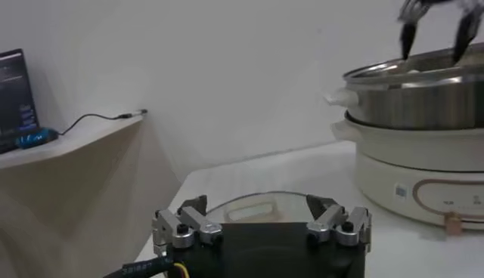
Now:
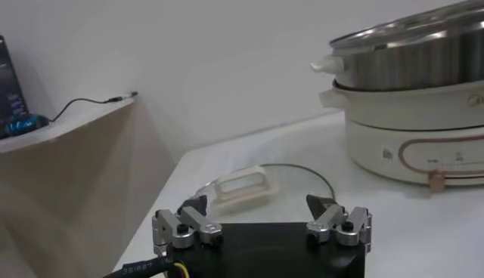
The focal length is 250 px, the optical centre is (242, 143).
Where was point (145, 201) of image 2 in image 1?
[145, 219]
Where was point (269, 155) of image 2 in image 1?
[276, 182]
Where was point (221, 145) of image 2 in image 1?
[227, 167]
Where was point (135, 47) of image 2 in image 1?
[149, 67]
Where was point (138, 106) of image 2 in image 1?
[147, 123]
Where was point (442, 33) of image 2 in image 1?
[458, 79]
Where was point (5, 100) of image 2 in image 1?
[17, 111]
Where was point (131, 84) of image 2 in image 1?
[142, 101]
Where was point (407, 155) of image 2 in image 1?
[422, 194]
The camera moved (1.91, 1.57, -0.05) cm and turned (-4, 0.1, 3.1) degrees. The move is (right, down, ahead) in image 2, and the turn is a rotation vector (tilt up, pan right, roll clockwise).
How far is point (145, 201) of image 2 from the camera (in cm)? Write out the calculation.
Match in image 1: (145, 219)
Lens distortion: small
With the camera's turn undone = (145, 219) rotated by (4, -0.1, -3.1) degrees = (150, 205)
Shift in x = 150 − 145 = 5 px, too small to triangulate
Depth ≈ 91.4 cm
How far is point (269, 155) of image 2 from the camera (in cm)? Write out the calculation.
Match in image 1: (276, 182)
Lens distortion: small
With the camera's turn undone = (276, 182) rotated by (4, -0.1, -3.1) degrees = (277, 162)
Shift in x = 277 − 269 = 8 px, too small to triangulate
Depth ≈ 60.6 cm
